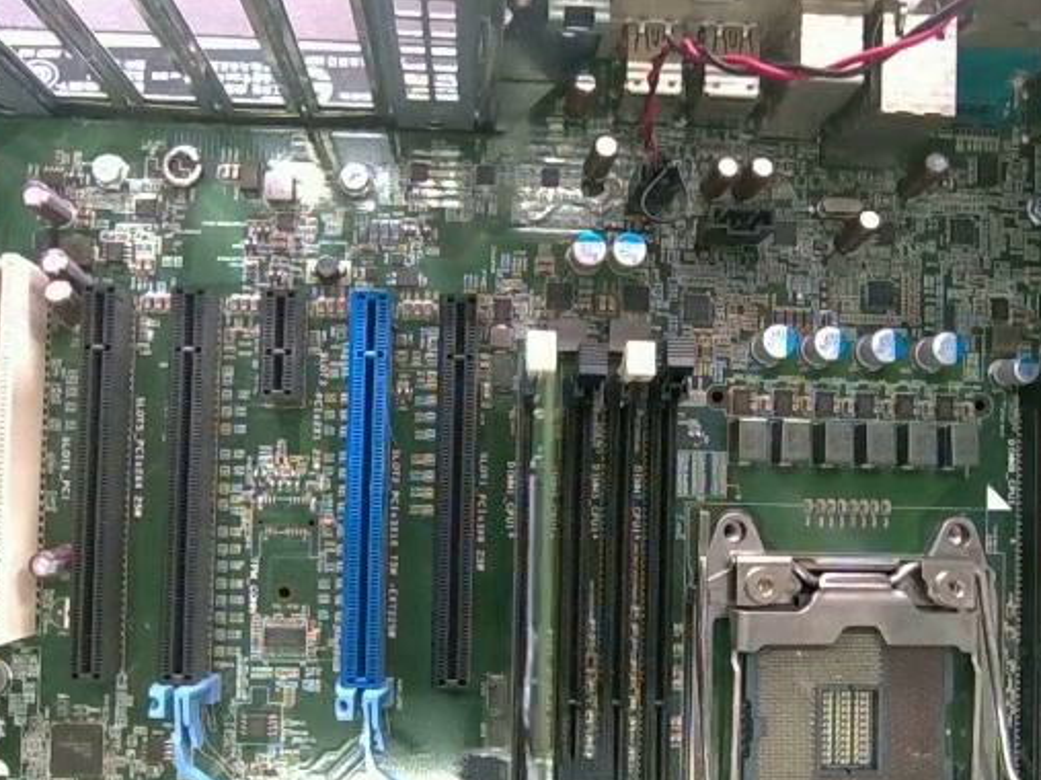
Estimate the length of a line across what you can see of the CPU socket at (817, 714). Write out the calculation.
True size ~ 7.6 cm
Opposite edges: (691, 710), (1007, 721)
Apparent size = sqrt((1007 - 691)**2 + (721 - 710)**2) = 316 px
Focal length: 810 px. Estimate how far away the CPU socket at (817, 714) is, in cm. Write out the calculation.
Depth = focal length * true size / apparent size = 810 * 7.6 / 316 = 19.5 cm
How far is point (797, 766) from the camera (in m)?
0.19
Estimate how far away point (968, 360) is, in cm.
20.1
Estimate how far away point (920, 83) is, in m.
0.17
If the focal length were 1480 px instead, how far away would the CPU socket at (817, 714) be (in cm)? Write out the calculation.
Depth = focal length * true size / apparent size = 1480 * 7.6 / 316 = 35.6 cm
